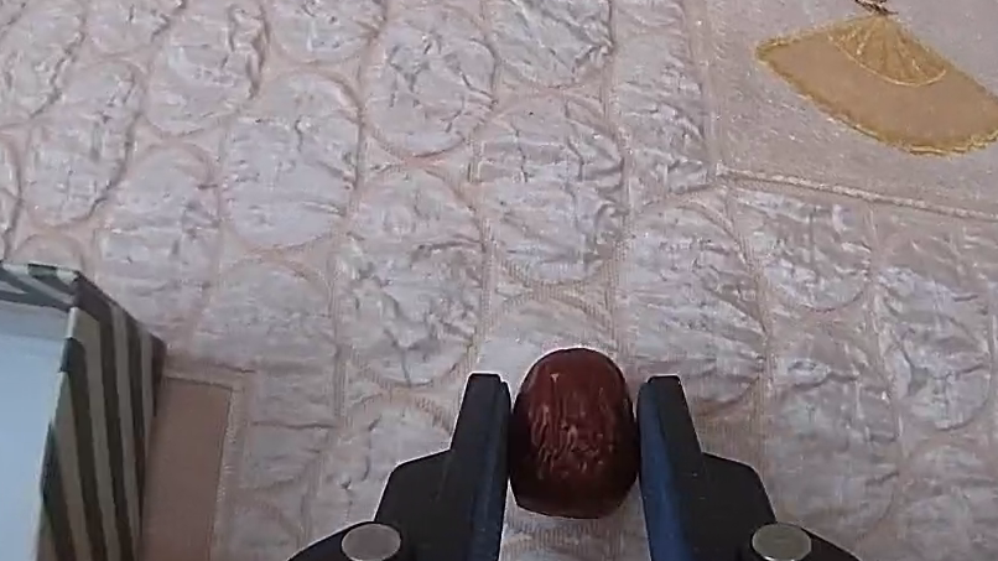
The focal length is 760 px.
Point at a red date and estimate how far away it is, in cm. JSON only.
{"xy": [573, 431], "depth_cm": 11.1}
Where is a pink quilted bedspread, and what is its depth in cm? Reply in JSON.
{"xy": [381, 8], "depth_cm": 17.1}
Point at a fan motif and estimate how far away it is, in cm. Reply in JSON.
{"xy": [889, 76], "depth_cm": 17.9}
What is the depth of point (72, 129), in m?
0.149
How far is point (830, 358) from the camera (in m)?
0.145
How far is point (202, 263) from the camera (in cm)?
14.0
